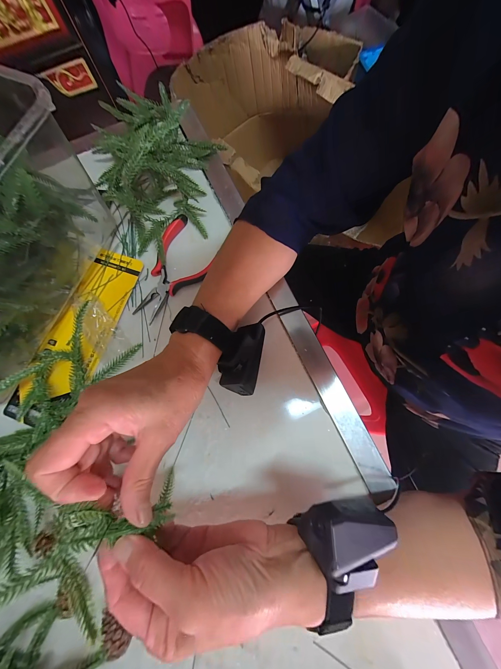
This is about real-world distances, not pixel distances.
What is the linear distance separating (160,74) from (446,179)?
1287mm

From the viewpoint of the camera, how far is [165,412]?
166 mm

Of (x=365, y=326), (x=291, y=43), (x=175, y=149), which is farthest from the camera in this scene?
(x=291, y=43)

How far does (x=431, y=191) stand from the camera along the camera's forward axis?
187mm

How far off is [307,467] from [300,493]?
0.99 inches

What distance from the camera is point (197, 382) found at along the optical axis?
186 millimetres

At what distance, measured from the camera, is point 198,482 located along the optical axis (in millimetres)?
251

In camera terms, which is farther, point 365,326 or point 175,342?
point 365,326

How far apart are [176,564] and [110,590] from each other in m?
0.046

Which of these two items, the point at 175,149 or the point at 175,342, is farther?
the point at 175,149

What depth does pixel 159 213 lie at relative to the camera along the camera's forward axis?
1.047ft

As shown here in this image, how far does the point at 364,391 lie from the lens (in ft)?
2.040

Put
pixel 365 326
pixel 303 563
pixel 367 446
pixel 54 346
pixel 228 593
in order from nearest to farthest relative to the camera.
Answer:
pixel 228 593, pixel 303 563, pixel 367 446, pixel 54 346, pixel 365 326

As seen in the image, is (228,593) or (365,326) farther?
(365,326)

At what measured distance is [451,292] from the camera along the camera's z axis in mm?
284

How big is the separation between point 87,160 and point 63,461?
0.394 meters

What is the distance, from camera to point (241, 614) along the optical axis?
13.8 cm

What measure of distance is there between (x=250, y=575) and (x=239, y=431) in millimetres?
122

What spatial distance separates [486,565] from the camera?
18.3 cm

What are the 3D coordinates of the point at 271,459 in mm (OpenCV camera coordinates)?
(22, 134, 255)

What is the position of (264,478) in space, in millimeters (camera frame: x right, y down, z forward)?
(15, 151, 250)

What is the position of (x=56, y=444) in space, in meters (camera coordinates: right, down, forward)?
(-0.112, 0.064, 0.137)

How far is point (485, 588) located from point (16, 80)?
519 mm
